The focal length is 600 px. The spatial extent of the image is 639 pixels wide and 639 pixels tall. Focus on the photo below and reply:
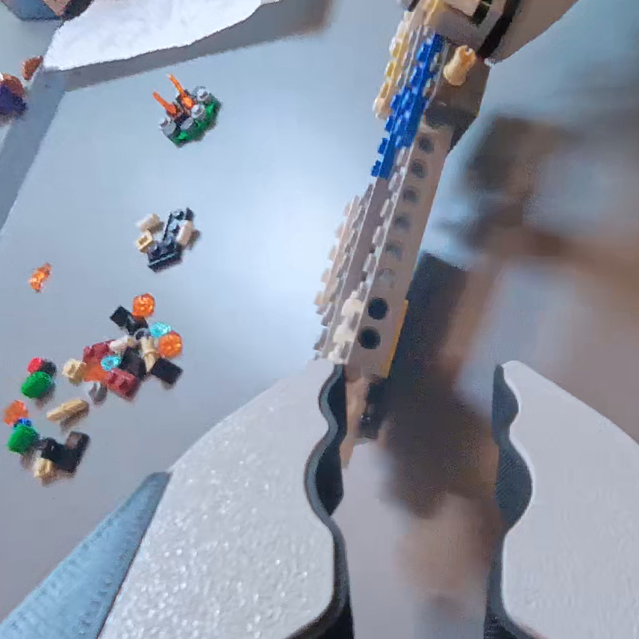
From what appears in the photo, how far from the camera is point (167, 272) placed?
0.286 m

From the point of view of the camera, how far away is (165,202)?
31.7 centimetres

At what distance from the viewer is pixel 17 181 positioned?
0.420 meters

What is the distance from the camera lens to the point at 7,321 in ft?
1.110

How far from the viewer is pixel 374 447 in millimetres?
180

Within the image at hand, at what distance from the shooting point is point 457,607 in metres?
0.141

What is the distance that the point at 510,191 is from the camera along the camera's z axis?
0.669 feet

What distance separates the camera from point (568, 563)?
7.0 cm
